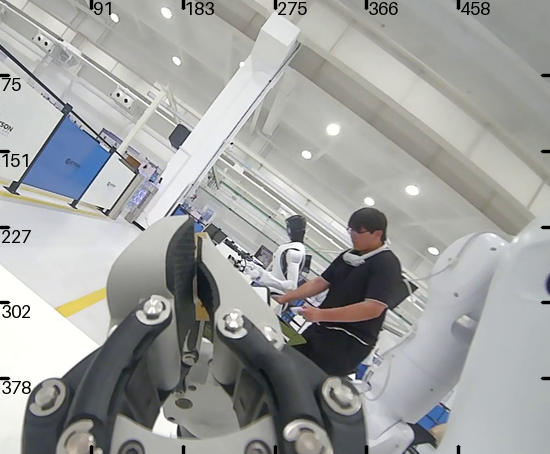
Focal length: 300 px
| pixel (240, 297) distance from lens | 12.2 cm |
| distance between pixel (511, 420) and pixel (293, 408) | 35.5 cm |
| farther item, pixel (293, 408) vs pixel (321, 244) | Pixel (321, 244) |
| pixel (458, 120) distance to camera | 671.0 cm |
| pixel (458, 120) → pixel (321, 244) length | 366.7 cm |
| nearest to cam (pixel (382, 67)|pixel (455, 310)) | Pixel (455, 310) |
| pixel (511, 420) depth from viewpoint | 31.4 cm |
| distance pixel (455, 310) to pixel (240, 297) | 56.8 cm |
